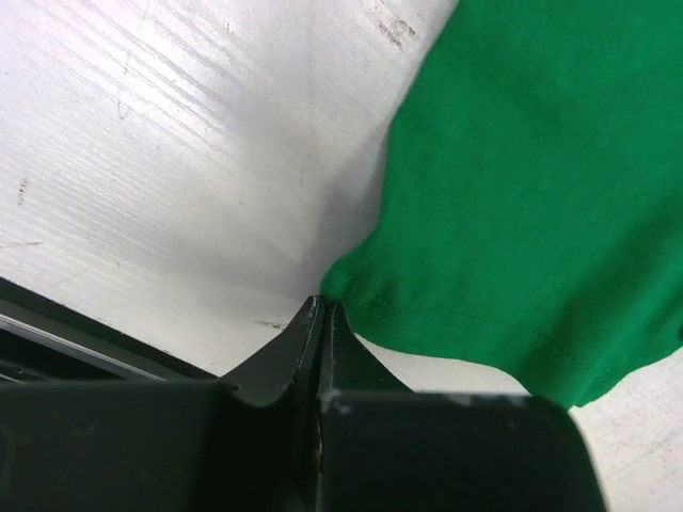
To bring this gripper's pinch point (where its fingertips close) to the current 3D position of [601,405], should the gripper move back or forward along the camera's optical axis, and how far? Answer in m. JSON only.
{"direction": "forward", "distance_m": 0.056}

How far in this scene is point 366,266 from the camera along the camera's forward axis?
0.480ft

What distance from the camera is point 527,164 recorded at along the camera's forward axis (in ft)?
0.44

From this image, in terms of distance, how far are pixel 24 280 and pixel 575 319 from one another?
0.20 meters

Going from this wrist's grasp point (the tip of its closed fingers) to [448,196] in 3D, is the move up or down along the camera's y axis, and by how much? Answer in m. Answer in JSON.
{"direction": "up", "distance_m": 0.038}

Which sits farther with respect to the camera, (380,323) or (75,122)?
(380,323)

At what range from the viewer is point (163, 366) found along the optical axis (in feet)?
0.55

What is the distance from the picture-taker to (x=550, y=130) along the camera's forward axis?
12.8 cm

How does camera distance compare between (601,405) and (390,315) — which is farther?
(601,405)

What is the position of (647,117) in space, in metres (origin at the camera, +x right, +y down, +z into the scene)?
(0.095, -0.044, 0.127)

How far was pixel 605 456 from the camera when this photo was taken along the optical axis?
23.0cm

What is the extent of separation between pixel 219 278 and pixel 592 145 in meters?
0.13

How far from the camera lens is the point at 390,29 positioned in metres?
0.11

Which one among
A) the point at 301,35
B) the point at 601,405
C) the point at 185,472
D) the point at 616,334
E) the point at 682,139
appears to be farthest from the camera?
the point at 601,405

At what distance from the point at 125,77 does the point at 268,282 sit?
0.07 m

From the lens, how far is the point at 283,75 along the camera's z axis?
0.11m

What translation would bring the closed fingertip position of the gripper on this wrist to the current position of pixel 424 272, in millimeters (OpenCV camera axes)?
(35, -13, 1)

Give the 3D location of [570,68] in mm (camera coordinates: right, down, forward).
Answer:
(66, -55, 118)

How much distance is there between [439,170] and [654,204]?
0.259 ft

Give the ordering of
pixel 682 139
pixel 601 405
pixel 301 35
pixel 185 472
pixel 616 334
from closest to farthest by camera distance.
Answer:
pixel 185 472 < pixel 301 35 < pixel 682 139 < pixel 616 334 < pixel 601 405

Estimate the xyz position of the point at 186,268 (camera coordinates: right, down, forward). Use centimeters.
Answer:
(-5.2, 0.3, 14.3)

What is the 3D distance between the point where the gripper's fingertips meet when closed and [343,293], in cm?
0.9

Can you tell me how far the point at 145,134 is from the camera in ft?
0.39

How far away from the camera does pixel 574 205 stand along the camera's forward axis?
0.467ft

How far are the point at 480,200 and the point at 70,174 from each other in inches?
5.01

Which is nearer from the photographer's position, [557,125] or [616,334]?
[557,125]

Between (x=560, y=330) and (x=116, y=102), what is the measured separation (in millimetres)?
174
